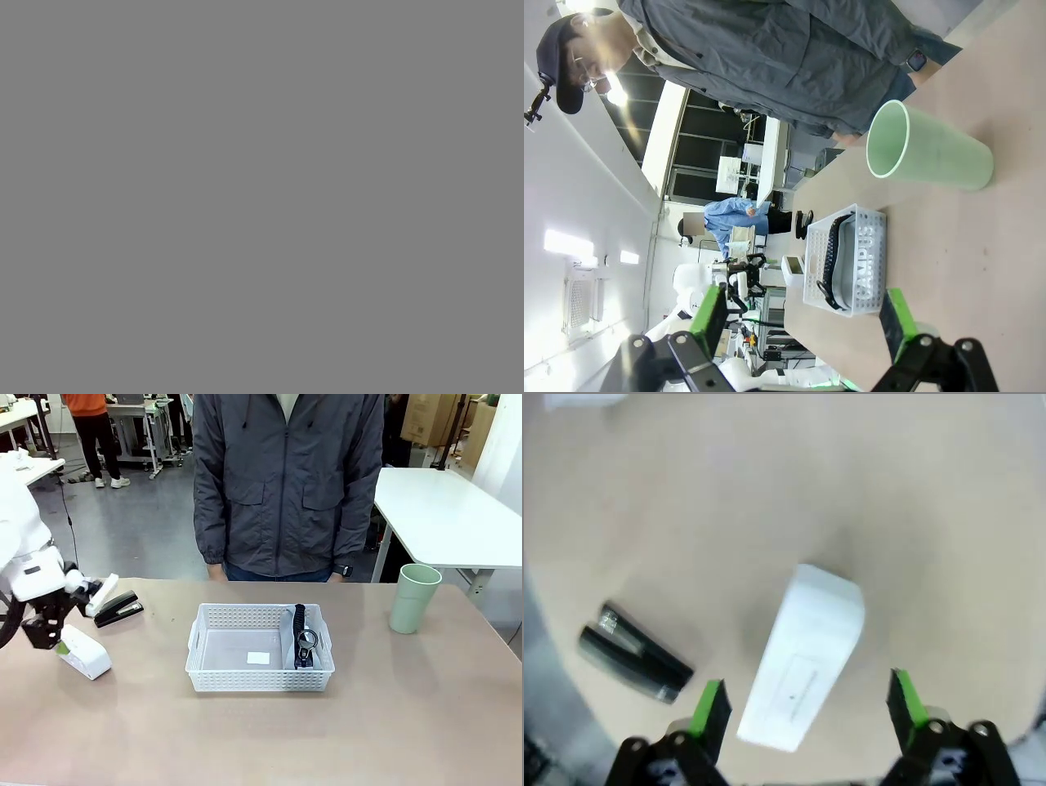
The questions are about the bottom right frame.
width of the white box at (x=809, y=648) in scene: 1.9 in
the white box at (x=809, y=648) camera distance: 6.7 in
